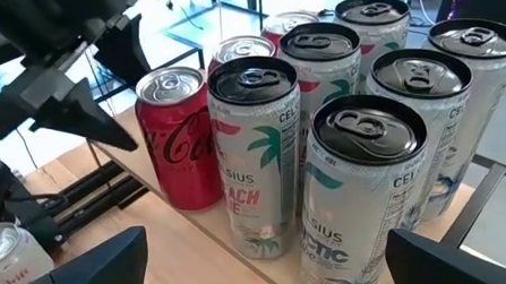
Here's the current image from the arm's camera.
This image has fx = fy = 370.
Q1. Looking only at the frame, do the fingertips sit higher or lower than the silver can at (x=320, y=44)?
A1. Lower.

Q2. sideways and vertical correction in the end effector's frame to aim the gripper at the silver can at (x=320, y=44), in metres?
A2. Right 0.042 metres, up 0.054 metres.

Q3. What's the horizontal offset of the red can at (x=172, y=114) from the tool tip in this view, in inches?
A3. Left 2.5 inches.

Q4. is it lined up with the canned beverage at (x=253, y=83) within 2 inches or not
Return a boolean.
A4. True

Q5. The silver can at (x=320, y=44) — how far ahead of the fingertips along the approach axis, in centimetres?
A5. 16.4 centimetres.

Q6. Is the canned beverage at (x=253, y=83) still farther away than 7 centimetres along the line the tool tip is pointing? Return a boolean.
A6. True

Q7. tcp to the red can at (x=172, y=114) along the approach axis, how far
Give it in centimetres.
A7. 18.1 centimetres.

